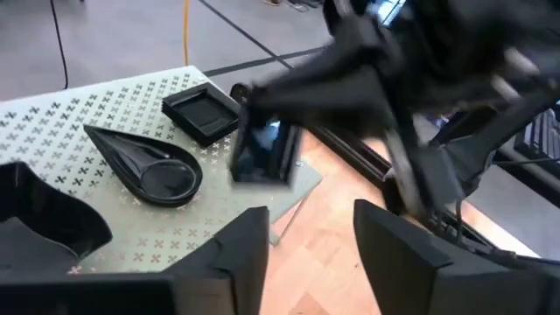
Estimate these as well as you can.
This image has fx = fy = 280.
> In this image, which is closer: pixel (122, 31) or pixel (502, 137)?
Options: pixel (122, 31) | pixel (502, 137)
pixel (502, 137)
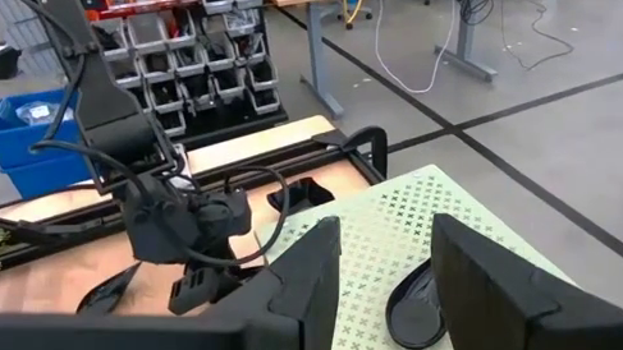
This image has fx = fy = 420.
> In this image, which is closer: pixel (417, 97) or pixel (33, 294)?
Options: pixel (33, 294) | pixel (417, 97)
pixel (33, 294)
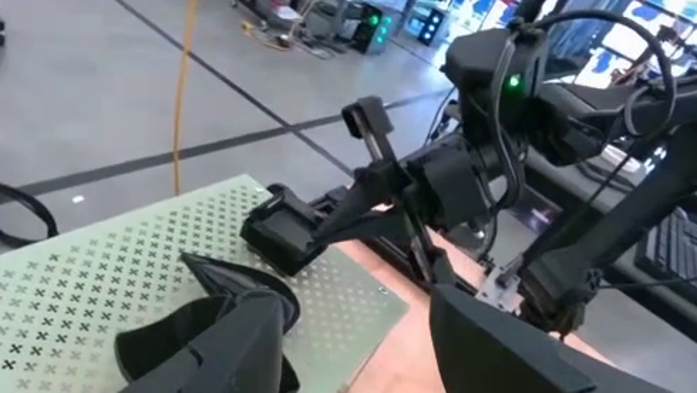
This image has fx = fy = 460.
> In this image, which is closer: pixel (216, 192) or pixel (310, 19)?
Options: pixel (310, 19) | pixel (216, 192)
pixel (216, 192)
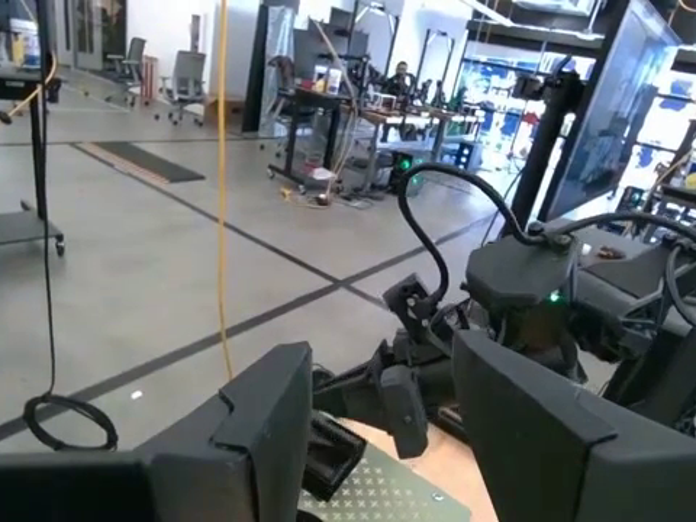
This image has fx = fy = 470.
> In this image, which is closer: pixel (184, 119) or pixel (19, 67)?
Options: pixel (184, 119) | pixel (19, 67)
pixel (19, 67)
